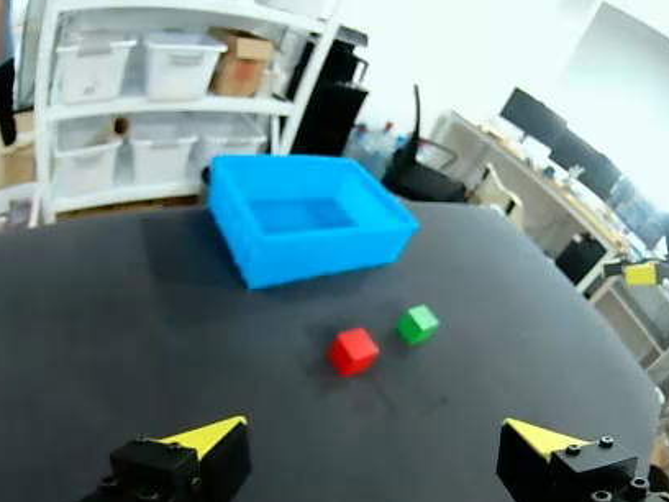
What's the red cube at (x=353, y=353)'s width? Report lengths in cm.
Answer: 4.4
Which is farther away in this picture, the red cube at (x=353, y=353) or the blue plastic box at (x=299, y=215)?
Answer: blue plastic box
